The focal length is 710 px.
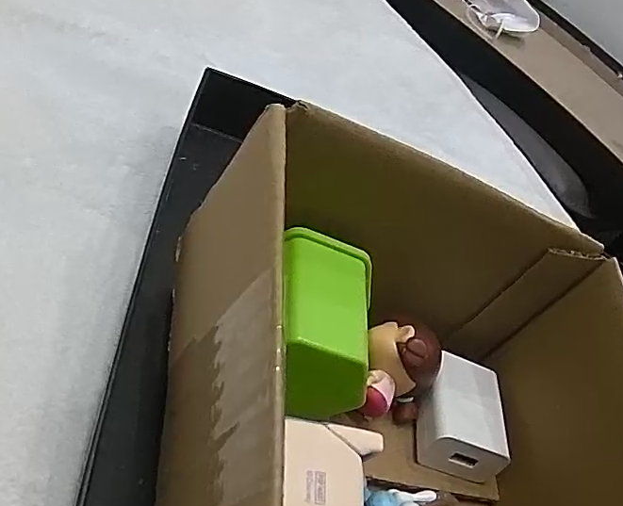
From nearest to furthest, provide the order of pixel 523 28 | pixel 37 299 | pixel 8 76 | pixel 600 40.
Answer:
pixel 37 299 < pixel 8 76 < pixel 523 28 < pixel 600 40

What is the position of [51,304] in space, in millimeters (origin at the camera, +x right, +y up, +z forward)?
(-95, -17, 246)

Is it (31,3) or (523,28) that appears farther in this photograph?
(523,28)

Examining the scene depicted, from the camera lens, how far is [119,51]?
0.368 meters

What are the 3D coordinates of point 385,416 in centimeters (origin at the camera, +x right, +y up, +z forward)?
(2.9, -6.3, 27.1)

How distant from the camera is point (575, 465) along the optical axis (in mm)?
241

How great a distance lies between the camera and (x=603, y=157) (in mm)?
560

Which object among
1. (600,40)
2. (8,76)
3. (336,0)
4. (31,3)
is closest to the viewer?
(8,76)

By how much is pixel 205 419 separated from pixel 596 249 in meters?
0.173

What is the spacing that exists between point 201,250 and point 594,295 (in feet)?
0.509

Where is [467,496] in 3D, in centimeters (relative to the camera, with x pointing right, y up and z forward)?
(6.4, -9.5, 26.5)

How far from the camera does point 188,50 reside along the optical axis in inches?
15.63

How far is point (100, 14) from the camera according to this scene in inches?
15.15

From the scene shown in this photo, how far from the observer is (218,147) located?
0.345 meters

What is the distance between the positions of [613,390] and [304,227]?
0.417ft

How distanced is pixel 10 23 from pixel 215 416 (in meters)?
0.283

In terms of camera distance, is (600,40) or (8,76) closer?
(8,76)

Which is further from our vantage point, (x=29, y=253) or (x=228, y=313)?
(x=29, y=253)

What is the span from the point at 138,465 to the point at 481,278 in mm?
149

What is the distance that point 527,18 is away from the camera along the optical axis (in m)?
0.772

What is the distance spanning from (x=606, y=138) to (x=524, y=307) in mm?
490

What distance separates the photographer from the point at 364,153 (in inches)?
9.09

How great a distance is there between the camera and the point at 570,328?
0.888ft
